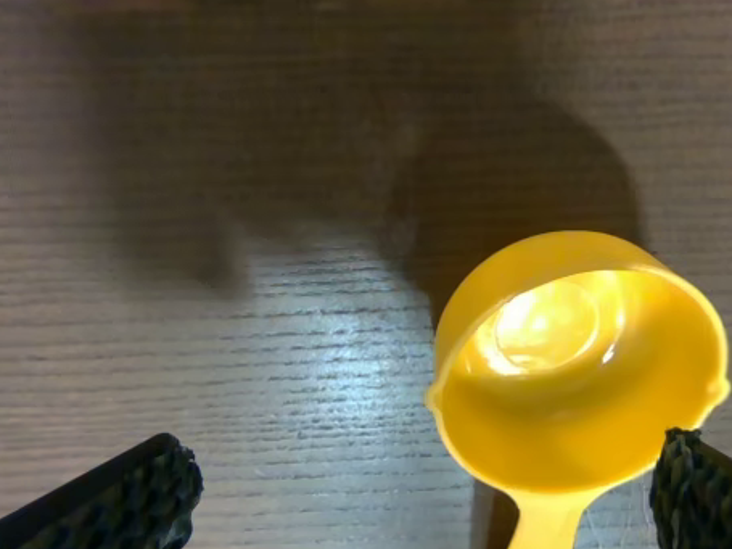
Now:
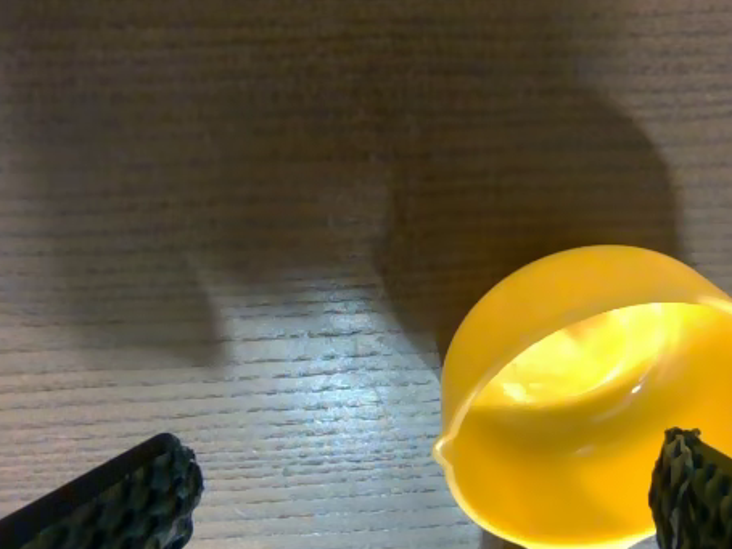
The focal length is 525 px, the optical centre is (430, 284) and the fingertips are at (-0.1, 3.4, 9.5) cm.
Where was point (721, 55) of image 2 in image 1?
[667, 75]
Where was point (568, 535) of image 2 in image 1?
[546, 486]
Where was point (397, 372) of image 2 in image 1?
[397, 346]
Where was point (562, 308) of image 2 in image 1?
[533, 274]
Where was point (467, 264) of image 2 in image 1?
[458, 251]
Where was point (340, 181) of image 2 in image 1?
[350, 178]
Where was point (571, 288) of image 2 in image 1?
[541, 259]
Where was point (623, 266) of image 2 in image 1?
[583, 246]
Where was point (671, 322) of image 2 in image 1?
[632, 299]
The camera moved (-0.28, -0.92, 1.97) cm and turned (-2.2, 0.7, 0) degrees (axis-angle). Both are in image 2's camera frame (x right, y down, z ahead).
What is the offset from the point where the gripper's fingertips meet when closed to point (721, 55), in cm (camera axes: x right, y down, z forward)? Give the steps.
Match in image 1: (667, 75)
Lens distortion: small
With the camera's turn undone = (667, 75) rotated by (2.2, -0.7, 0) degrees = (663, 52)
Parallax in x = 663 - 721 = -58 px
Pixels from centre = 663 - 430 = 233 px
Depth = (focal length * move right - pixels from centre * move ahead) / parallax = (525 * (-0.28) - 233 * 1.97) / (-58) = (-147 - 459.01) / (-58) = -606.01 / (-58) = 10.4 cm
Right of the camera = (x - centre x) * depth / focal length = (721 - 430) * 10.4 / 525 = 5.8 cm
Down from the camera = (y - centre y) * depth / focal length = (55 - 284) * 10.4 / 525 = -4.5 cm
Offset = (right, down, depth) - fingertips = (5.8, -4.5, 10.4) - (-0.1, 3.4, 9.5) = (5.9, -7.9, 0.9) cm
Is that point where the fingertips would close? no
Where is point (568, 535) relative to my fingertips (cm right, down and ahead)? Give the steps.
Match in image 1: (546, 486)
Lens distortion: small
With the camera's turn undone = (546, 486) rotated by (2.2, -0.7, 0) degrees = (538, 463)
Parallax in y = 463 - 535 = -72 px
Pixels from centre = 463 - 284 = 179 px
Depth = (focal length * move down - pixels from centre * move ahead) / parallax = (525 * (-0.92) - 179 * 1.97) / (-72) = (-483 - 352.63) / (-72) = -835.63 / (-72) = 11.6 cm
Right of the camera = (x - centre x) * depth / focal length = (568 - 430) * 11.6 / 525 = 3.0 cm
Down from the camera = (y - centre y) * depth / focal length = (535 - 284) * 11.6 / 525 = 5.5 cm
Offset = (right, down, depth) - fingertips = (3.0, 5.5, 11.6) - (-0.1, 3.4, 9.5) = (3.1, 2.1, 2.1) cm
Is that point where the fingertips would close? no
